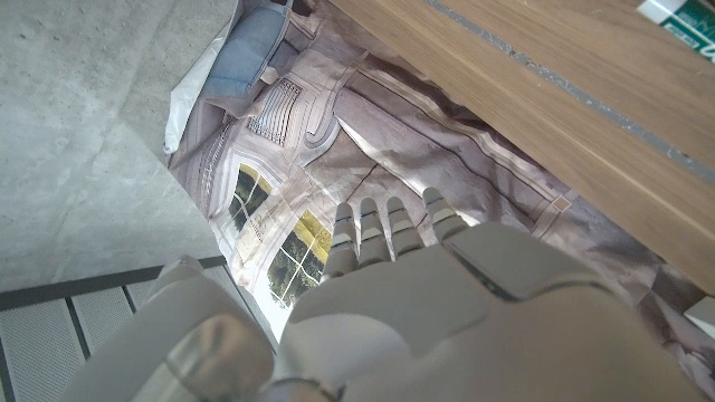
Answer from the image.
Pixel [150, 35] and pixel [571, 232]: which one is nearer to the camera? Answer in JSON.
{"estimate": "pixel [571, 232]"}
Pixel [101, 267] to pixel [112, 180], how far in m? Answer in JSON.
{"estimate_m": 0.504}
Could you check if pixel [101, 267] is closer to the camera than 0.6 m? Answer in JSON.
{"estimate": false}
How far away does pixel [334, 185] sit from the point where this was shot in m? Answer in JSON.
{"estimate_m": 0.669}
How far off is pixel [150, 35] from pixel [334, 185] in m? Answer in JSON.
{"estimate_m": 0.727}
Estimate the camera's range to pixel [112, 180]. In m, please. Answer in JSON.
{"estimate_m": 0.973}
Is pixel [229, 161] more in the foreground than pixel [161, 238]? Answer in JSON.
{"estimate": true}
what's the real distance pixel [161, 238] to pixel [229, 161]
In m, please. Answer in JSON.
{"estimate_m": 0.835}
